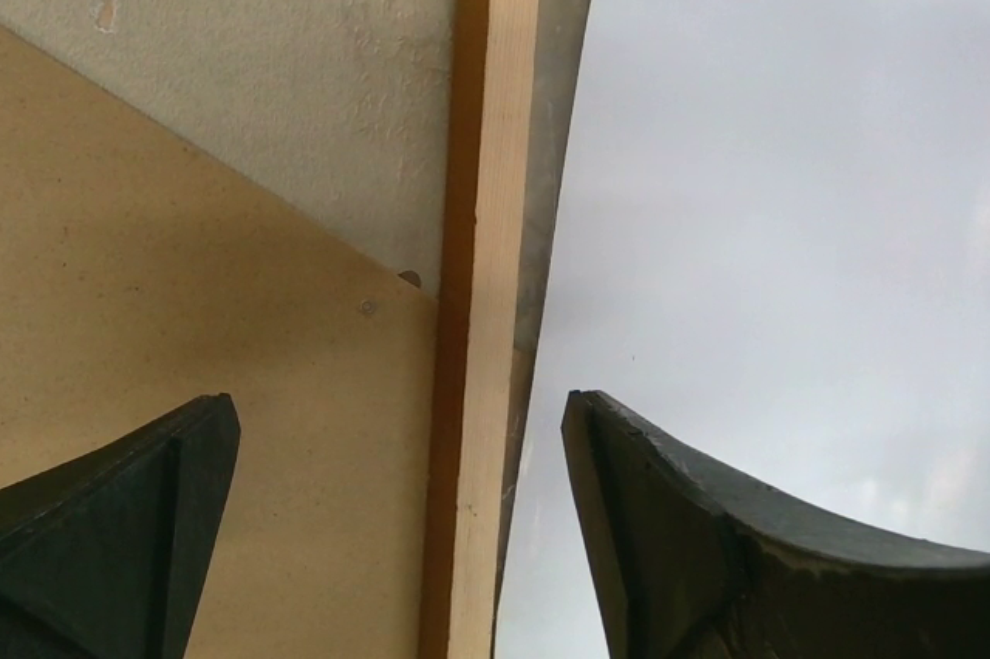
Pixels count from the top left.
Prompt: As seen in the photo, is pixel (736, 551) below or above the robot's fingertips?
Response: below

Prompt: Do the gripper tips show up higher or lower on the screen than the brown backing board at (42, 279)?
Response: lower

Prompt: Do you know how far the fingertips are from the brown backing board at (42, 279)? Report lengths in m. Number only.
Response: 0.092

